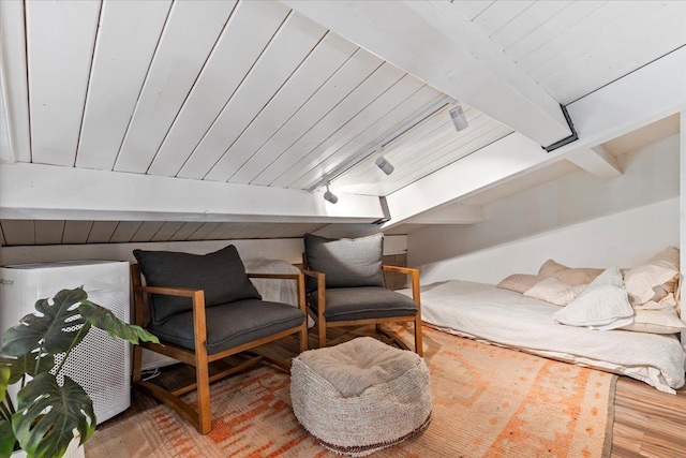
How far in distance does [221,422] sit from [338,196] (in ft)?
5.36

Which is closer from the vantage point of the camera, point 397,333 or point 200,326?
point 200,326

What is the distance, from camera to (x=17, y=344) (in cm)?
89

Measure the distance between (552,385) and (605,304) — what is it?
2.26 ft

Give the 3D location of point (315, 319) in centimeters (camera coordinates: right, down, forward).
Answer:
(-19, 63, 225)

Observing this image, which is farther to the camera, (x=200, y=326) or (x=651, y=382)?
(x=651, y=382)

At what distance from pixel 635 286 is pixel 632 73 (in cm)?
145

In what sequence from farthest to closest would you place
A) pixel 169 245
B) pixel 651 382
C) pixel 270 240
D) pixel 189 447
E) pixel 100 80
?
pixel 270 240 > pixel 169 245 > pixel 651 382 > pixel 189 447 > pixel 100 80

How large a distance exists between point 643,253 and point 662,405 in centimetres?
166

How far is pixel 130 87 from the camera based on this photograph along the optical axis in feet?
3.62

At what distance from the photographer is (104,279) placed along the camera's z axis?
1609mm

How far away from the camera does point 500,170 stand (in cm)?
219

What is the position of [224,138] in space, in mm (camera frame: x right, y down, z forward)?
(-553, -421, 1512)

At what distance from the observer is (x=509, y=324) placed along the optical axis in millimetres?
2422

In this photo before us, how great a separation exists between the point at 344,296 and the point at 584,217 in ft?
8.44

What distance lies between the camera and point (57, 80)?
1008 mm

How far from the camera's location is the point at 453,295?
3.12m

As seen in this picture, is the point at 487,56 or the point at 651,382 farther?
the point at 651,382

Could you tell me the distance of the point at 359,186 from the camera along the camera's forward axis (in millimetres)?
2531

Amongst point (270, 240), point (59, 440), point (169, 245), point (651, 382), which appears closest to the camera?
point (59, 440)

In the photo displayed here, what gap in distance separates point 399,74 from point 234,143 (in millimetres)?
823

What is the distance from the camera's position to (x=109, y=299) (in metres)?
1.62

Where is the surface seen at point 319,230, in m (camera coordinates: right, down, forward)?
(-0.23, 0.01, 3.22)
